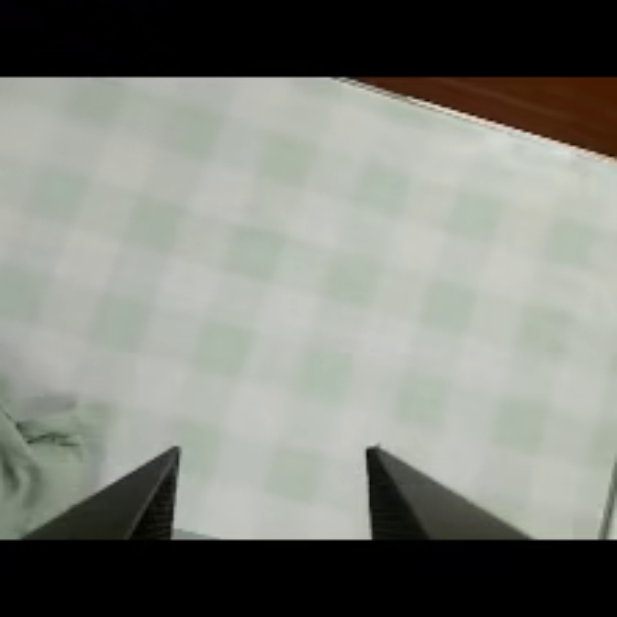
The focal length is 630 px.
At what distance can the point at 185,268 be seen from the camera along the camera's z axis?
486mm

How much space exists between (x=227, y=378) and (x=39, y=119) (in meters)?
0.248

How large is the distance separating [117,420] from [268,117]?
265 mm

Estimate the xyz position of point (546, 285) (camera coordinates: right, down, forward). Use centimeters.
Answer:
(22.4, -4.7, 50.7)

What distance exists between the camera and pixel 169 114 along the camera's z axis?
498mm

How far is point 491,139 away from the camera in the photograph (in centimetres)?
51.4

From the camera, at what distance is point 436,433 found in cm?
48.6

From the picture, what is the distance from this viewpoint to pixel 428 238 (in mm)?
503

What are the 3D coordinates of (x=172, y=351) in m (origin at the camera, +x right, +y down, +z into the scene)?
(-0.072, 0.006, 0.478)

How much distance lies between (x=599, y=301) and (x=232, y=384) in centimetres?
30.1

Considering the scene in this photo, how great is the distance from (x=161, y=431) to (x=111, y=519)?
0.334 meters

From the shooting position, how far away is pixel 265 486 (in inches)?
18.53

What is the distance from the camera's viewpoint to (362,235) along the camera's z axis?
1.639 feet

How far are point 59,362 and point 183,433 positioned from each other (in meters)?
0.107

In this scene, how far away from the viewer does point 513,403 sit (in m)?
0.494

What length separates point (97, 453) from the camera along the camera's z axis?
0.465 meters

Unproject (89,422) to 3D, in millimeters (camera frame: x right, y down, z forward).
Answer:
(-132, 59, 467)

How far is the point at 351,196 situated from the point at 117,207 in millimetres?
184
